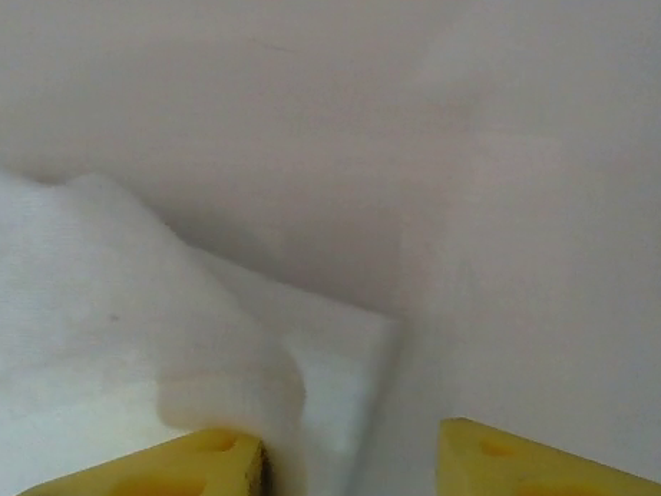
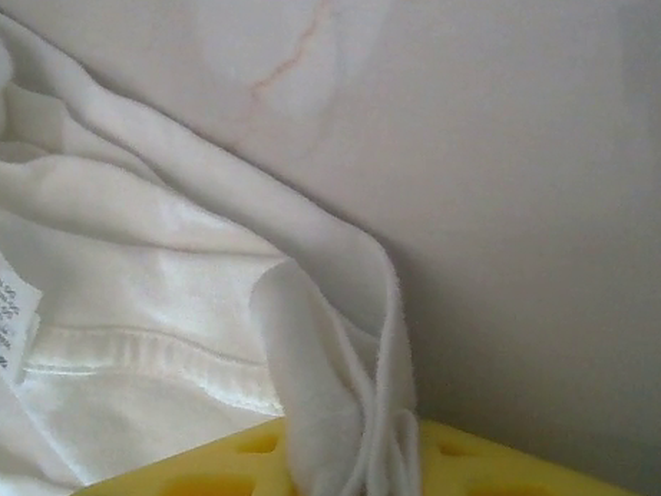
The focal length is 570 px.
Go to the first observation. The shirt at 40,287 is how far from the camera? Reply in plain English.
Maybe 136mm.
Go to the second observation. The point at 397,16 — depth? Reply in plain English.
That's 81mm.
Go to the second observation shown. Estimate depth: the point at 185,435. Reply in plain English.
The depth is 108mm.
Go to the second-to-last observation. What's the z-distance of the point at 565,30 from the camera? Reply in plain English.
Roughly 136mm from the viewpoint.
